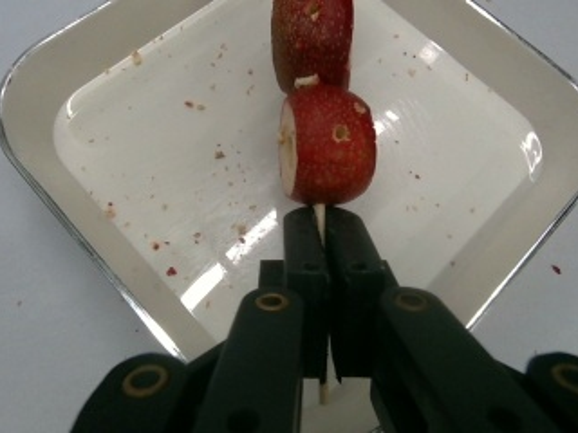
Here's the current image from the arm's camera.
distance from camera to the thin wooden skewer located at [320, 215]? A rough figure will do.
~10 cm
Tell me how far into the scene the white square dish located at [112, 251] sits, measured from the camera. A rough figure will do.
~11 cm
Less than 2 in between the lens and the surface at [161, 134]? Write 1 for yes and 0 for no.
0
